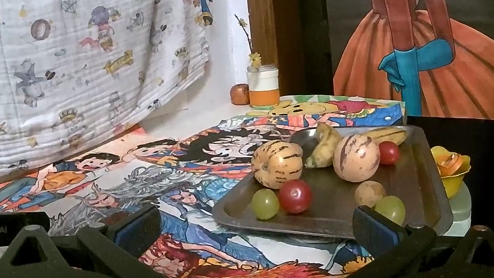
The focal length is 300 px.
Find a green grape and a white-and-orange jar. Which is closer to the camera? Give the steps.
Green grape: at (265, 203), depth ≈ 25.0 cm
White-and-orange jar: at (263, 85), depth ≈ 73.6 cm
Comparison: 25.0 < 73.6
Closer: green grape
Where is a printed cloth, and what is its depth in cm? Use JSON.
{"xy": [55, 2], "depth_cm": 36.2}
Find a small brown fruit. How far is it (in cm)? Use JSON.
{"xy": [370, 193], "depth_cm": 23.1}
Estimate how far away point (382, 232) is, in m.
0.095
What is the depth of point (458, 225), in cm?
61.4
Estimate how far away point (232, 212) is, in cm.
25.9
